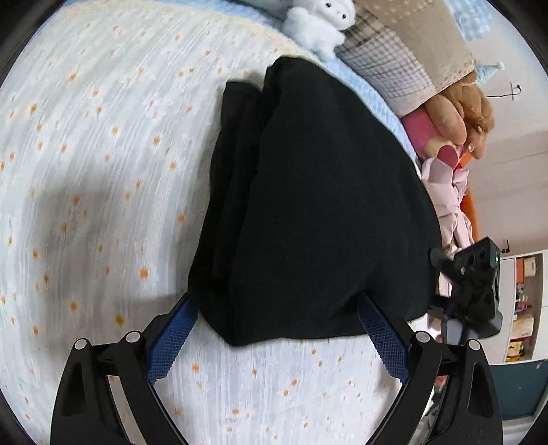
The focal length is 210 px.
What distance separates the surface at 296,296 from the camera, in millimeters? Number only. 100
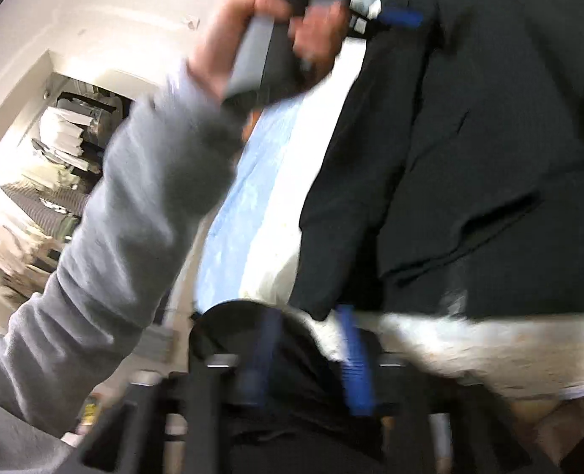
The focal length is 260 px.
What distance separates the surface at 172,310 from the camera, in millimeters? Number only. 2385
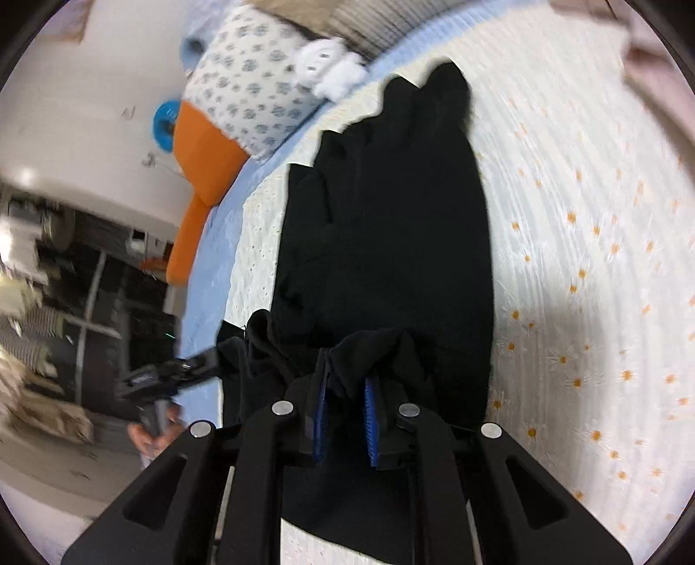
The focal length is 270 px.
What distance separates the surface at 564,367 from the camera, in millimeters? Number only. 111
